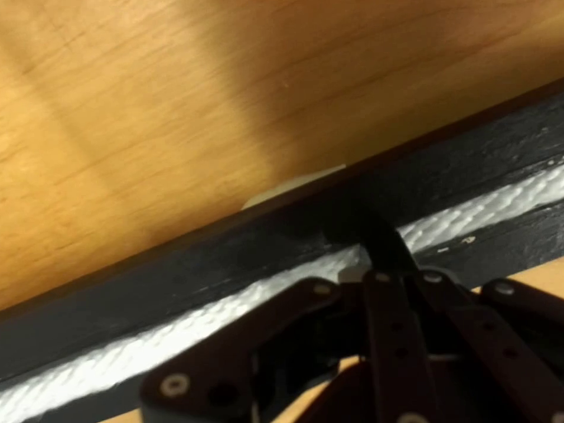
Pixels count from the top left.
> Determine the distance from the spot at pixel 45,177 to the spot at pixel 211,100. (Unit: cm)
9.3 cm
> Distance of the spot at pixel 443,288 from the lens (cm)?
12.0 cm
> How much greater is the camera distance to the spot at pixel 45,177 than to the spot at pixel 326,380 (cm)?
10.0 cm
> Say the depth of the spot at pixel 211,100. (Unit: cm)
20.1 cm
